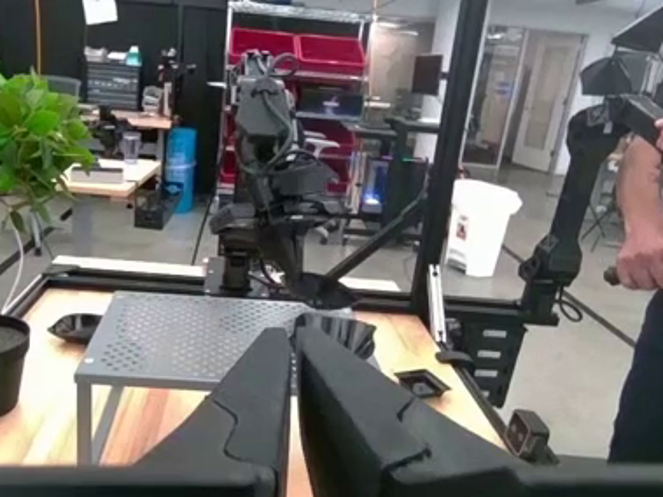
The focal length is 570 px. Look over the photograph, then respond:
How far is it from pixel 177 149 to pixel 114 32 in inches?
46.74

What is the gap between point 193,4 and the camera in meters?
4.381

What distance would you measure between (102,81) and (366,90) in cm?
209.1

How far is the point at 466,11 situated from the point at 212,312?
67.8 cm

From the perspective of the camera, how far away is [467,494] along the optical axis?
50mm

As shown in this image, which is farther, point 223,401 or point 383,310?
point 383,310

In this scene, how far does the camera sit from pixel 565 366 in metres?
3.053

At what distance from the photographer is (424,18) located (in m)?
4.806

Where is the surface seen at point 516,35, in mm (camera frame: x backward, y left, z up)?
(-5296, -1598, 1866)

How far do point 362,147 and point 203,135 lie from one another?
128.6 cm

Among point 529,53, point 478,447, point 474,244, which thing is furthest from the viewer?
point 529,53

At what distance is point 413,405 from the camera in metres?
0.076

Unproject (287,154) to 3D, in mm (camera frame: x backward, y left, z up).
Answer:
(-688, 55, 113)

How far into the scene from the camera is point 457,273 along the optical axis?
13.659ft

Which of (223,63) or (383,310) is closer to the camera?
(383,310)

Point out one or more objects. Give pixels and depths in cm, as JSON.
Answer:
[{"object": "table", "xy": [188, 342], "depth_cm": 62.0}]

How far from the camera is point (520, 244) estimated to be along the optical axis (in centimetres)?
450.3

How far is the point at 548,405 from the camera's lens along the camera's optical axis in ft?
8.689
